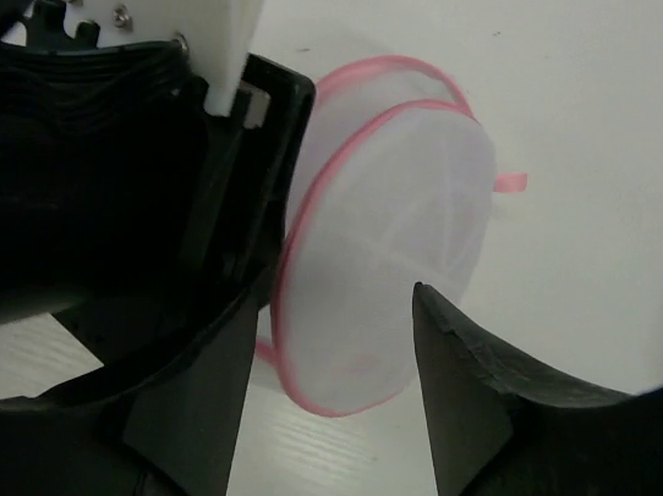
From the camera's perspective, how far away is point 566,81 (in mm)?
356

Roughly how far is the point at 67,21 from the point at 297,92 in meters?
0.064

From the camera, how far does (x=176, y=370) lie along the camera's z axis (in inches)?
3.37

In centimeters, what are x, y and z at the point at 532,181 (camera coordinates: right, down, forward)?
(15.0, -5.0, 35.2)

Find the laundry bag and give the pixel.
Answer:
(385, 244)

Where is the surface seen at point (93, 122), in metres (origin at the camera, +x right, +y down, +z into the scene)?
(-0.052, -0.027, 0.105)

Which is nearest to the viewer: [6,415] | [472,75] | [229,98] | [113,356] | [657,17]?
[6,415]

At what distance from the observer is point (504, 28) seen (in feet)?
1.120

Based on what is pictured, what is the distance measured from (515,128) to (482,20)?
8.2cm

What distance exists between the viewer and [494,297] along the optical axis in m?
0.347

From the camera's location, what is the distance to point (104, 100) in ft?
0.348

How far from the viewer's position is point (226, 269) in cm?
13.3

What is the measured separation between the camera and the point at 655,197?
38.0cm

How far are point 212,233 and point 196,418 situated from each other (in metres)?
0.051

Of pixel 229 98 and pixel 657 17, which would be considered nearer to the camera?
pixel 229 98

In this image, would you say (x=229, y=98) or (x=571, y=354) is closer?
(x=229, y=98)

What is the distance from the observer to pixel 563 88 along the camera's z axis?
1.166 ft

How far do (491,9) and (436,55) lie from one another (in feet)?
0.192
